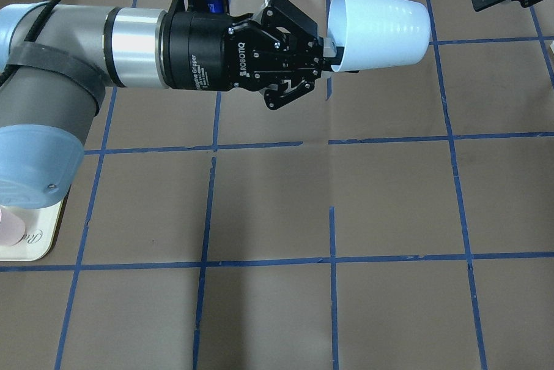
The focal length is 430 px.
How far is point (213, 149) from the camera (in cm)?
89.8
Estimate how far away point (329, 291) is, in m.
0.764
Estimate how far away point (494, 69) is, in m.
0.937
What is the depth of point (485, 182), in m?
0.831
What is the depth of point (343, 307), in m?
0.747
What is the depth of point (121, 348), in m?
0.743
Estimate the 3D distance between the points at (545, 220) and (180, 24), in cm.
72.6
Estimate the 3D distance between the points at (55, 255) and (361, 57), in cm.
74.9
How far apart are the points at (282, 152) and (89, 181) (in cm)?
39.9
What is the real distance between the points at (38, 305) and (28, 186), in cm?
59.3
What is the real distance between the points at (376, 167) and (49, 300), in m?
0.659
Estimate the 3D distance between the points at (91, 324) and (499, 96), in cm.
90.7
